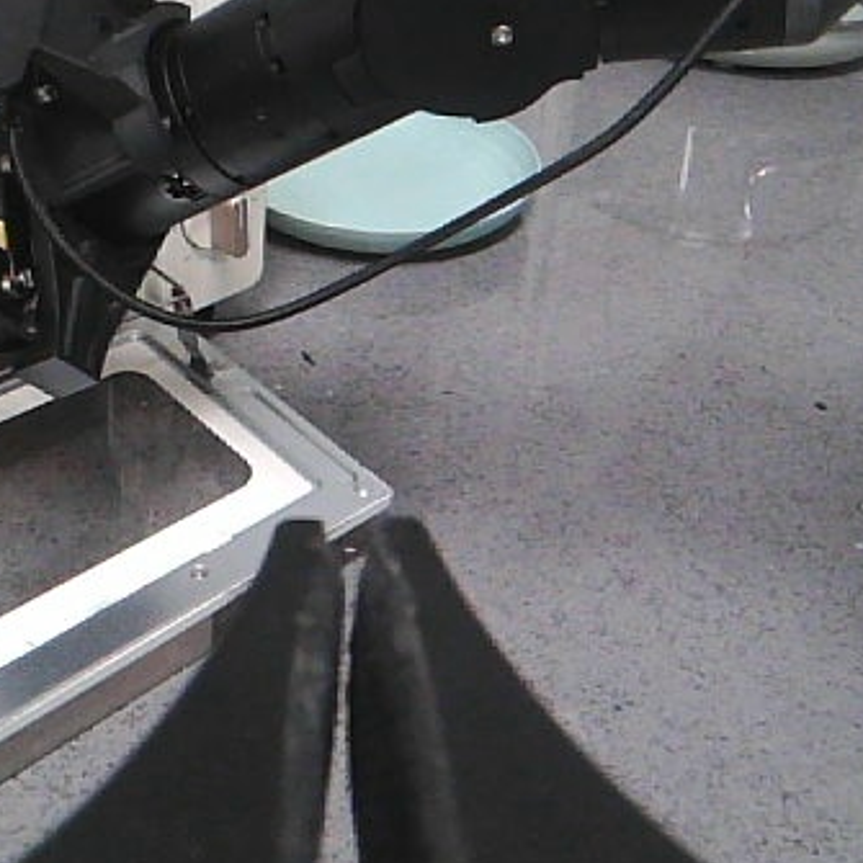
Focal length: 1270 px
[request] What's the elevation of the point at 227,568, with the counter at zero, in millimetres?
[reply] About 34 mm.
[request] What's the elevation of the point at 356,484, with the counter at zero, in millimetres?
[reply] About 34 mm.
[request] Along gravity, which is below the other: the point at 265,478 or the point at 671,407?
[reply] The point at 671,407.
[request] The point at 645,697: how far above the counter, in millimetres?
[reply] About 0 mm.
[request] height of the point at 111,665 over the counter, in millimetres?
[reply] About 33 mm.
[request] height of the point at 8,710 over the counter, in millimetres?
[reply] About 35 mm.
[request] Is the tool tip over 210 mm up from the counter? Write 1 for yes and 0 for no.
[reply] 1.
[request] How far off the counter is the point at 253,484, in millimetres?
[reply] About 33 mm.
